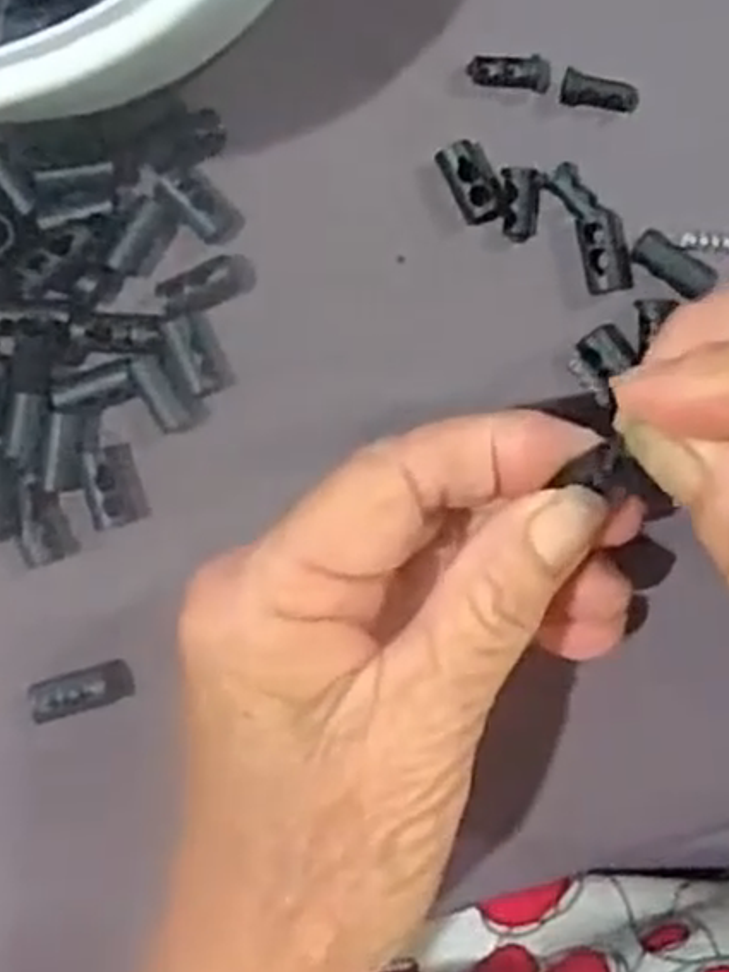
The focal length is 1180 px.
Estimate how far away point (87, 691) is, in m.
0.26
